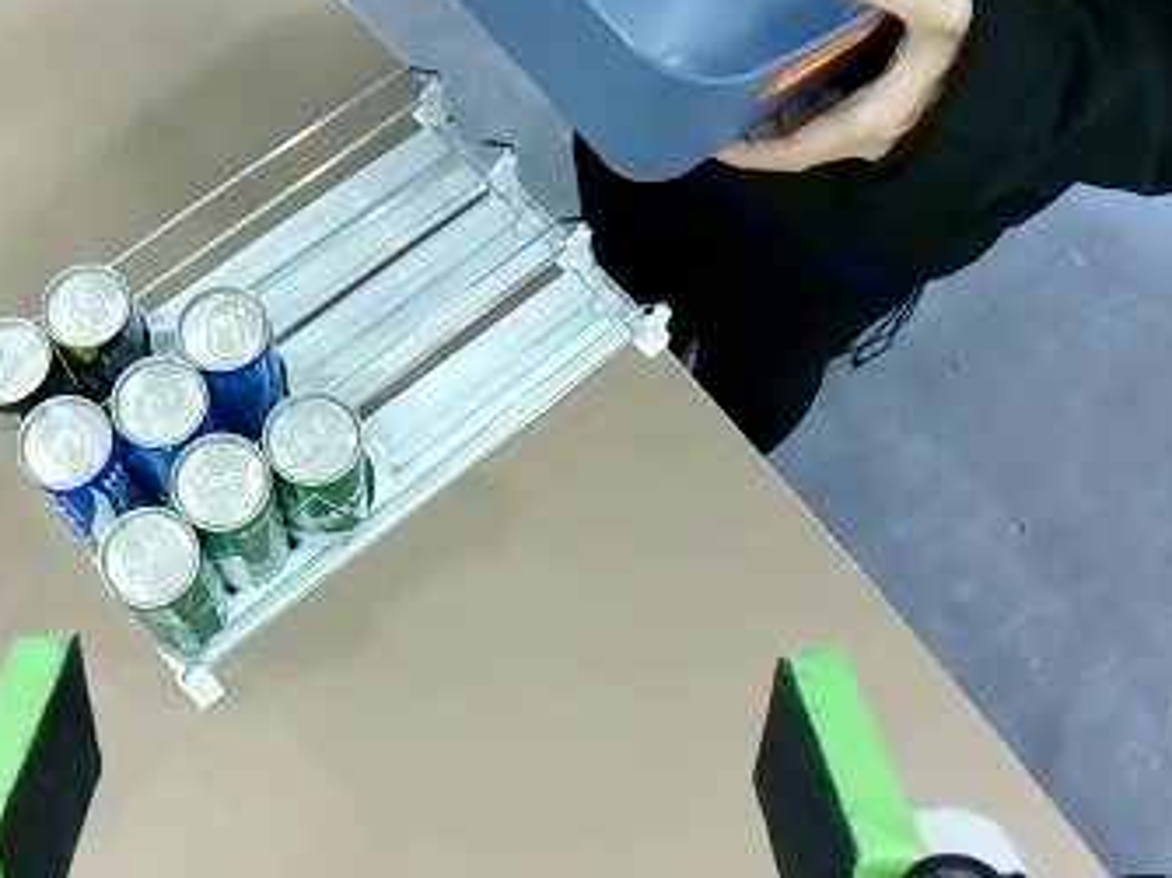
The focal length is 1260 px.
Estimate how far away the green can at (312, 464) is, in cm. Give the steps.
Physical span ≈ 4.8 cm
Edges: (274, 474), (366, 451)
Apparent span = √((366 - 274)² + (474 - 451)²) = 95 px
Depth = focal length × physical span / apparent span = 1260 × 4.8 / 95 = 63.7 cm
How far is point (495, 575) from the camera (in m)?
0.752
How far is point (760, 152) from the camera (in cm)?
56.9
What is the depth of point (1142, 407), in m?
1.763
